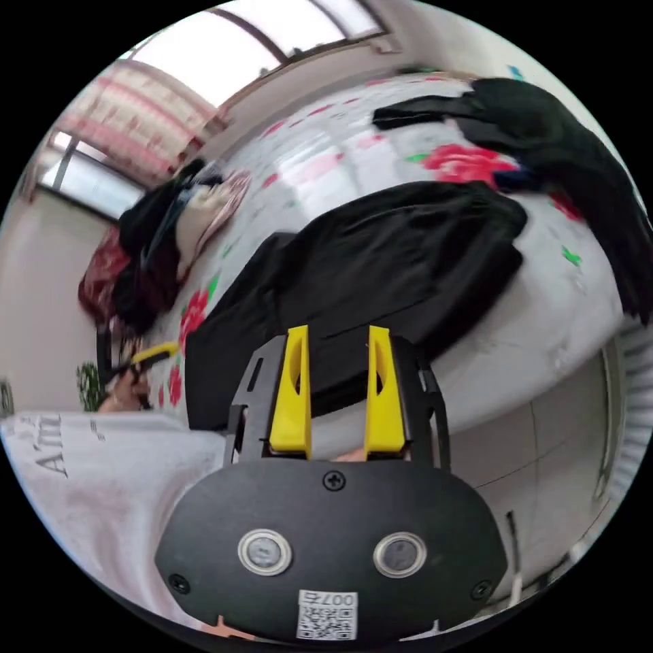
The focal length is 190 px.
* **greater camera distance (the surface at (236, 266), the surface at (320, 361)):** surface at (236, 266)
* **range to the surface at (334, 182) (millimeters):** 393
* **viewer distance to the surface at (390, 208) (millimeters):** 257
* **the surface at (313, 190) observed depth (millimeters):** 418
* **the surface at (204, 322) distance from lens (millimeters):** 469
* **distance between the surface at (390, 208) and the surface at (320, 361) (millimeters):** 260
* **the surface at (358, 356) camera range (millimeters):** 236
